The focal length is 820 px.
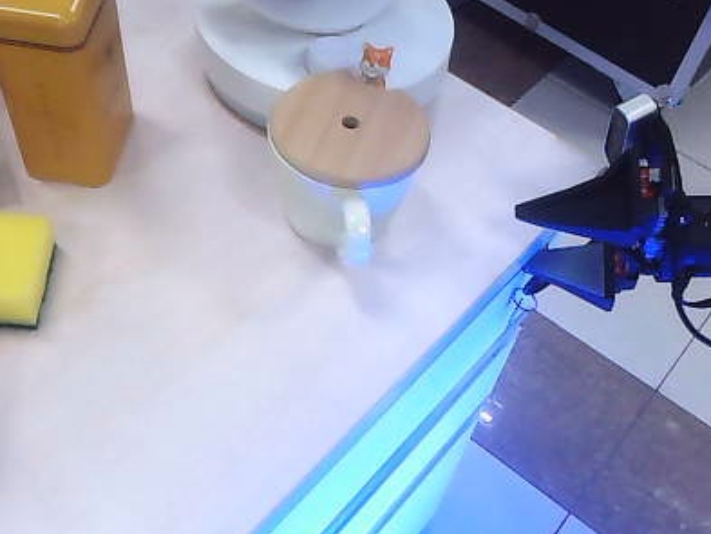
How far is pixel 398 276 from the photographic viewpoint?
0.565m

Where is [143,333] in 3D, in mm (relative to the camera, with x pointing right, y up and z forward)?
(-132, -42, 513)

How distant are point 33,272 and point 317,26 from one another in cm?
27.6

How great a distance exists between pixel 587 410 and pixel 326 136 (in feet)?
3.356

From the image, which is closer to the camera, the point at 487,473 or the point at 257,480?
the point at 257,480

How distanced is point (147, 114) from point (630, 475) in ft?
3.374

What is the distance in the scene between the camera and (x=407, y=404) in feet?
1.839

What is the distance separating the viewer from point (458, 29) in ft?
6.638

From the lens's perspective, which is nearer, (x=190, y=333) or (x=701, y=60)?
(x=190, y=333)

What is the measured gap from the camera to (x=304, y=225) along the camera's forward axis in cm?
55.9

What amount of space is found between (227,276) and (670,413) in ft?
3.604

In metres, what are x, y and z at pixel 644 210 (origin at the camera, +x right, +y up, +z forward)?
(0.184, 0.035, 0.525)

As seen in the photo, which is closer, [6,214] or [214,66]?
[6,214]

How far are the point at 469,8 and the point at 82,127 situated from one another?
1.701 m

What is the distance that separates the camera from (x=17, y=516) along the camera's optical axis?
1.419 ft

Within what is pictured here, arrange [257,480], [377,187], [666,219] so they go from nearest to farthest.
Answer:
[257,480]
[377,187]
[666,219]

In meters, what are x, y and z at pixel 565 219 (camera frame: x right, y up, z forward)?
(0.143, 0.032, 0.560)

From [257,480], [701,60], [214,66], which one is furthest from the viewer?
[701,60]

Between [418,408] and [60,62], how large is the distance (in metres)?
0.328

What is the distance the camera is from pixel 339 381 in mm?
507

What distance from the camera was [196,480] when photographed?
456 millimetres

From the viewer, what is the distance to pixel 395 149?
52.5cm

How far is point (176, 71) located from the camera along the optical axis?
67.4cm
